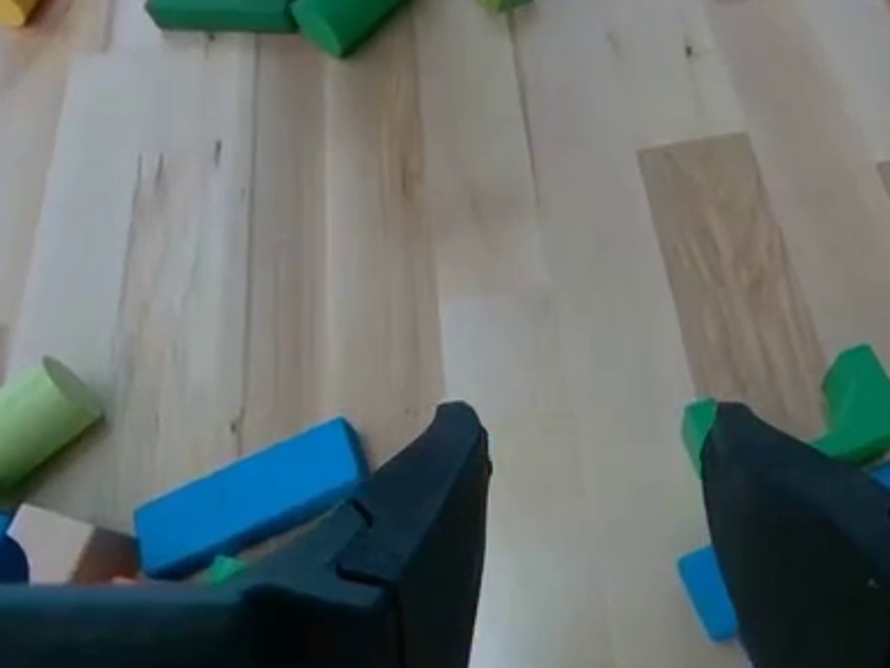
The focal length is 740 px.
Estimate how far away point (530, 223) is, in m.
0.294
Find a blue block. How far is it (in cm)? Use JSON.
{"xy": [278, 487], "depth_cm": 24.3}
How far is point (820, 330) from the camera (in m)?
0.261
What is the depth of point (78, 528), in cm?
22.8
